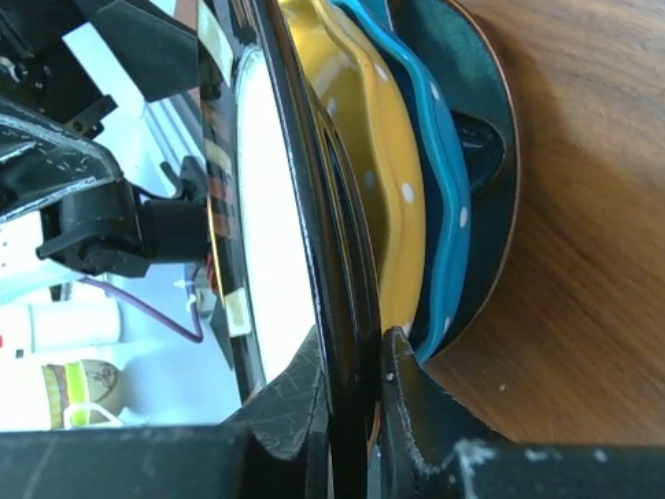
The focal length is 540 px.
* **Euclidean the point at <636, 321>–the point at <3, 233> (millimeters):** 486
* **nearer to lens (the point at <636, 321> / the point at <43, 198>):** point at <636, 321>
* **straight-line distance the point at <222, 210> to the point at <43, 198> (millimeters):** 79
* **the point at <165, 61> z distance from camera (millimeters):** 297
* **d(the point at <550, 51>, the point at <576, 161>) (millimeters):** 52
